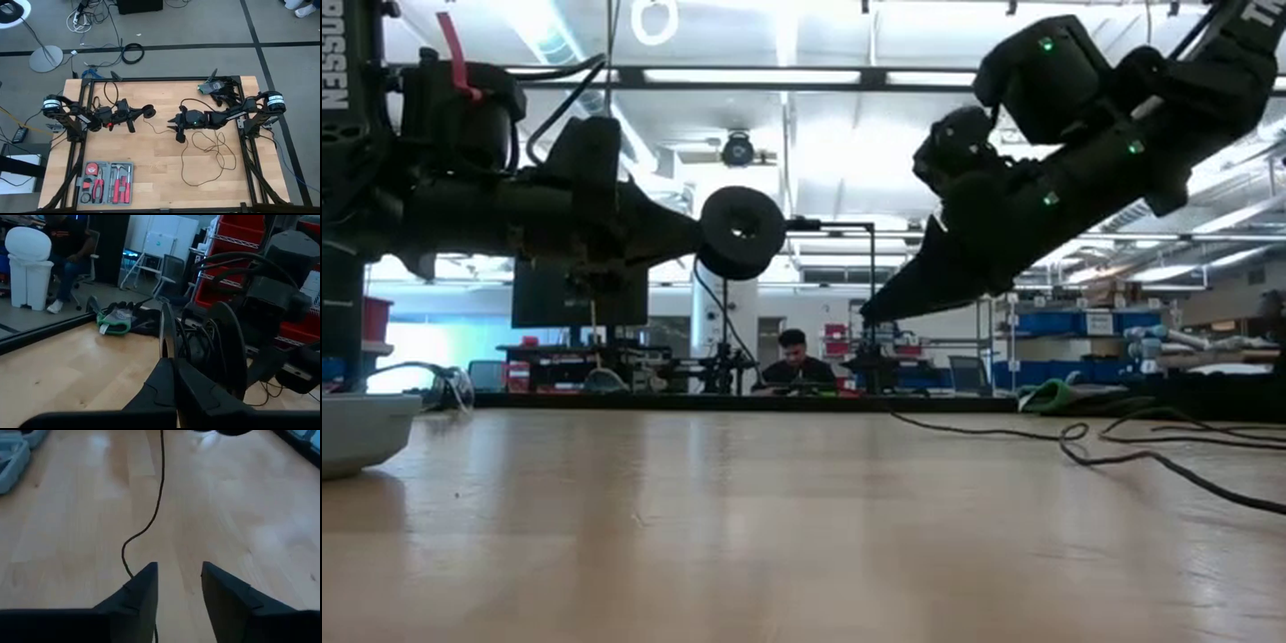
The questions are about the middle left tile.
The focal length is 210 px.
Check the length of the white bin near (29, 266). Use feet.
Answer: 3.1 feet
